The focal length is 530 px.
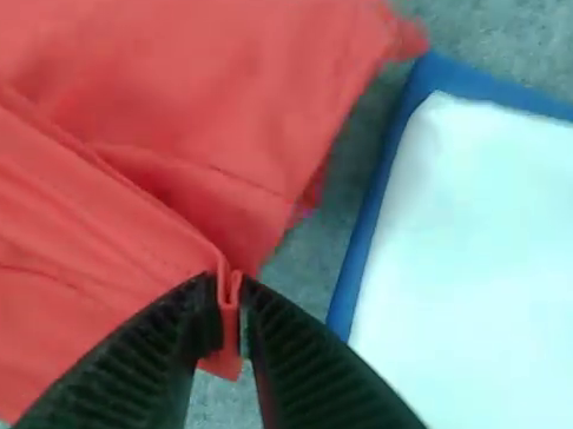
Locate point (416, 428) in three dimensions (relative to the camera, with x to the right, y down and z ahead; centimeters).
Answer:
(2.0, 3.4, 8.5)

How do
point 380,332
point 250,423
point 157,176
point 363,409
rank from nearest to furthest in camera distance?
point 363,409
point 157,176
point 380,332
point 250,423

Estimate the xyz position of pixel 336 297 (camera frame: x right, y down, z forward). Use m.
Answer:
(0.021, 0.035, 0.223)

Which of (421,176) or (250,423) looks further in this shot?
(250,423)

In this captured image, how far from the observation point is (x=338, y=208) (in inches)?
8.80

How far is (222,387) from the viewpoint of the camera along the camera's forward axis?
0.243 meters

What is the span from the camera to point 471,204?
0.193 m

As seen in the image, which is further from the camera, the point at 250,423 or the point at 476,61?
the point at 250,423

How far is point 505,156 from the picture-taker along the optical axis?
0.621 ft

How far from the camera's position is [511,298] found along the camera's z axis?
205 mm

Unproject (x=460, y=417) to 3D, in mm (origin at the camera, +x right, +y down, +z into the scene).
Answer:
(68, 80, 215)

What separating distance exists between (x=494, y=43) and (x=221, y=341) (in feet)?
0.518

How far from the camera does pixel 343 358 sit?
0.102m

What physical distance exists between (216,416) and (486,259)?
13.9 cm

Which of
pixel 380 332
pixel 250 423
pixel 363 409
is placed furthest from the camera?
pixel 250 423

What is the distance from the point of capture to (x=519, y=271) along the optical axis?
203mm

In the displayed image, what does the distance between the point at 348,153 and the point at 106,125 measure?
0.094m

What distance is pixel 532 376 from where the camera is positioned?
215mm

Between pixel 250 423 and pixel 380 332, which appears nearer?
pixel 380 332

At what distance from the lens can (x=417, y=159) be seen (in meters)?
0.190

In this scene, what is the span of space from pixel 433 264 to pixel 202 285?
10.2cm

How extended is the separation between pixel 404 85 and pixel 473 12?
37mm

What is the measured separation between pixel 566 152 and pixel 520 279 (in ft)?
0.159
